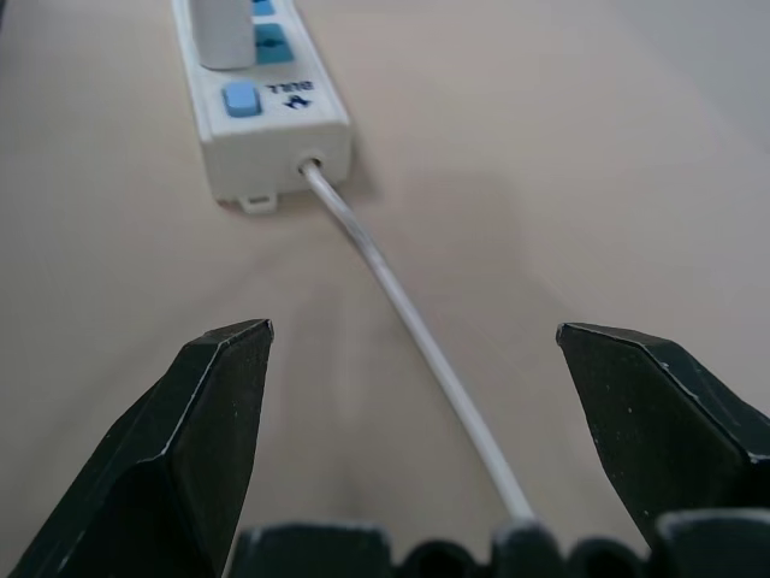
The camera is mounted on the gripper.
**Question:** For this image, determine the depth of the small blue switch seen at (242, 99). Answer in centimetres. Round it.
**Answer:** 18 centimetres

